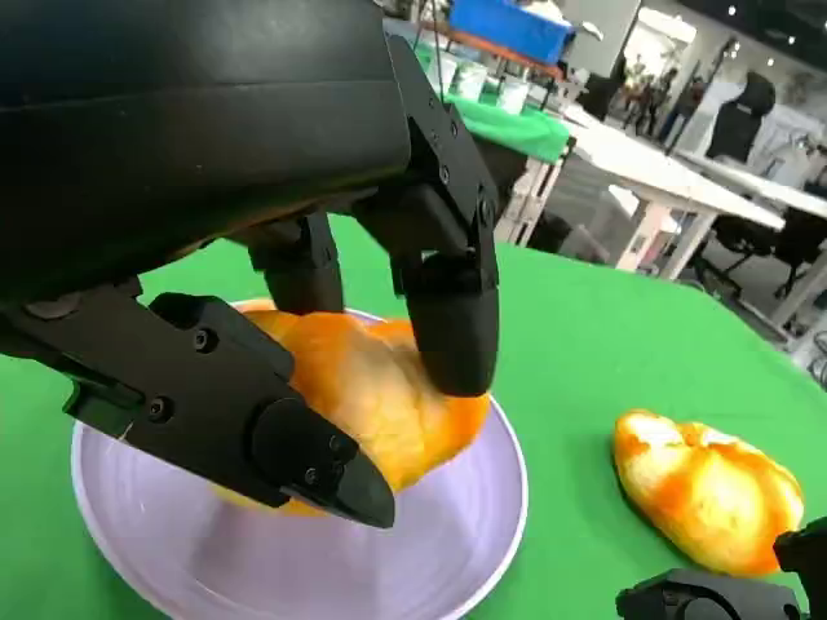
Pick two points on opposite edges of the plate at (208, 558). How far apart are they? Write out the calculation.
True size ≈ 16.6 cm
Edge pixels: (91, 532), (525, 505)
Apparent size = √((525 - 91)² + (532 - 505)²) = 435 px
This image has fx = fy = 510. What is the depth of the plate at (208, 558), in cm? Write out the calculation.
Distance from the camera = focal length · true size / apparent size = 510 · 16.6 / 435 = 19.5 cm
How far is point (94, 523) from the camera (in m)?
0.16
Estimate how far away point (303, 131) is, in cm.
7.1
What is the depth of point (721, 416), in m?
0.41
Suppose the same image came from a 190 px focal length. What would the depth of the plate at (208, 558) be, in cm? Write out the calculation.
Distance from the camera = focal length · true size / apparent size = 190 · 16.6 / 435 = 7.3 cm
